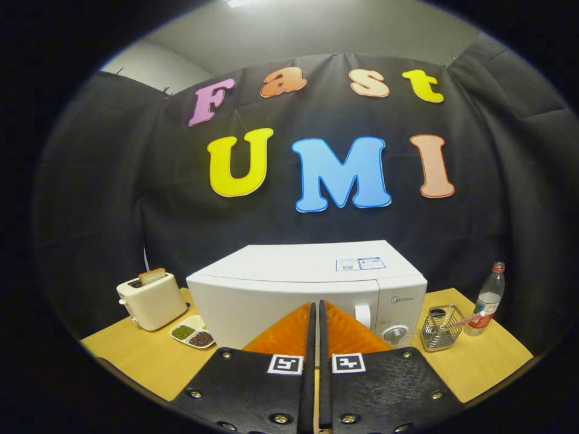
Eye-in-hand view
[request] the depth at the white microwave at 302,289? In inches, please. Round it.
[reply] about 9 in
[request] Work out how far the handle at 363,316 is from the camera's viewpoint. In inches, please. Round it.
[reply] about 8 in
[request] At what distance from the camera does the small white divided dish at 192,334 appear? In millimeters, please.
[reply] about 402 mm
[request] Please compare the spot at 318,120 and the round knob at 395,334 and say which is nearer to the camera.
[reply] the round knob at 395,334
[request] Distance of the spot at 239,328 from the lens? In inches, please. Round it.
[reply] about 11 in
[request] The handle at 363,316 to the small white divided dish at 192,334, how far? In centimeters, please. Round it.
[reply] about 47 cm
